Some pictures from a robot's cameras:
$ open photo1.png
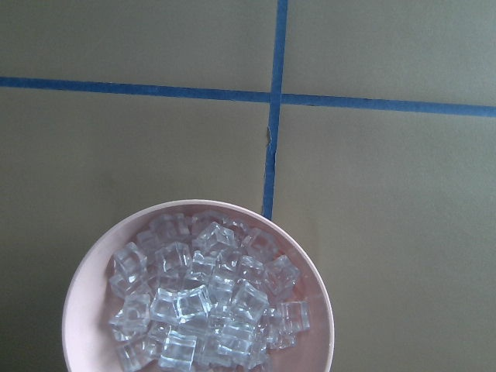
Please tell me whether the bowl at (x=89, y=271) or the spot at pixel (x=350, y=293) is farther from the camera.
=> The more distant is the spot at pixel (x=350, y=293).
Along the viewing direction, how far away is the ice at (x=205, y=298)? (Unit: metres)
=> Maybe 0.302m.
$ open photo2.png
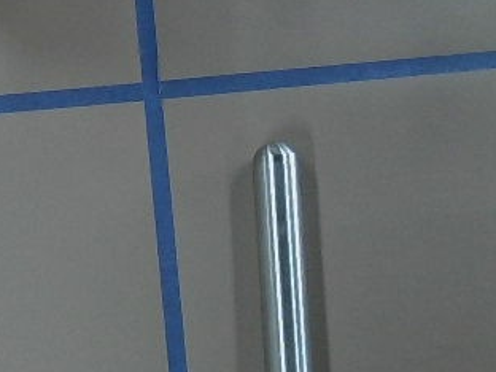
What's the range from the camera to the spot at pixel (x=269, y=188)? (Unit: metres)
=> Maybe 0.391m.
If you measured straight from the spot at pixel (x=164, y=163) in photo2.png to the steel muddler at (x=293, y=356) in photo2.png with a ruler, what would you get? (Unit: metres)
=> It comes to 0.123m.
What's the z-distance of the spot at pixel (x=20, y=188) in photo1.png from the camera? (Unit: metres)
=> Approximately 0.363m.
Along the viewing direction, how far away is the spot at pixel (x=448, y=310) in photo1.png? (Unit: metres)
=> 0.353m from the camera.
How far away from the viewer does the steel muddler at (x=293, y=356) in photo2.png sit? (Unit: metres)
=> Close to 0.384m.
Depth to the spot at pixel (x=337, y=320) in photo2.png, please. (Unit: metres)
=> Approximately 0.403m.
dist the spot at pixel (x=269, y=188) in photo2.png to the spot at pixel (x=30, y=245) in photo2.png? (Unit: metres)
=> About 0.131m, straight-line.
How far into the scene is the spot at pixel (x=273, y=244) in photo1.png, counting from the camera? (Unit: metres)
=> I'd estimate 0.305m.
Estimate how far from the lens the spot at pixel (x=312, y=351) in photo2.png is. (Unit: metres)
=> 0.399m from the camera.
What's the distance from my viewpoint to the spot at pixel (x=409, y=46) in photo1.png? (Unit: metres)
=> 0.347m or so.
